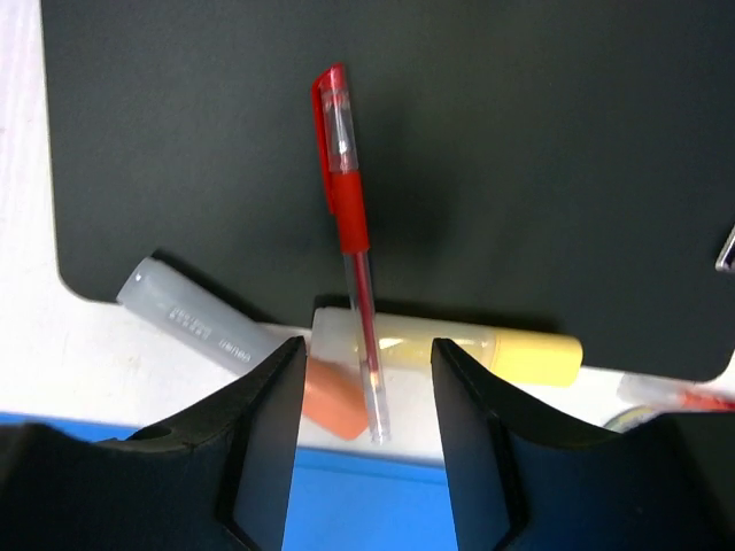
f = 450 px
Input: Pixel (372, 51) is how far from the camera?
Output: ~159 mm
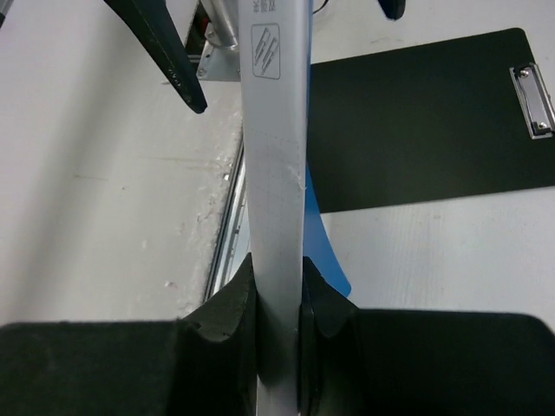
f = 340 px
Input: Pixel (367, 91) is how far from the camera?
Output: ~441 mm
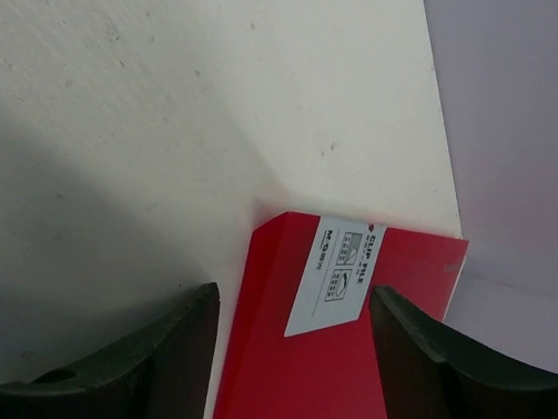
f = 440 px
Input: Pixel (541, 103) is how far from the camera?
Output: ~274 mm
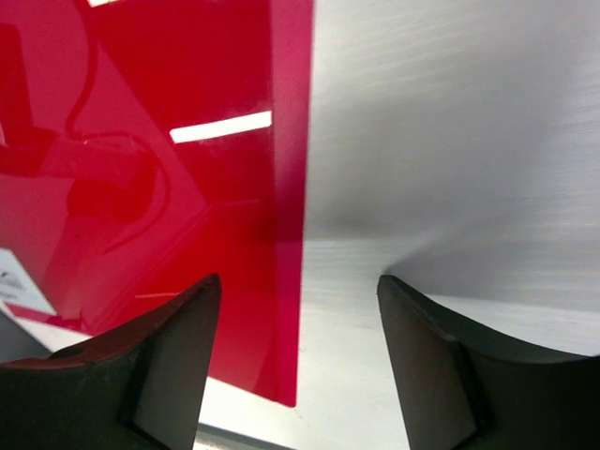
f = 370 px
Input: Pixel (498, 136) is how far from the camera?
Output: ~101 mm
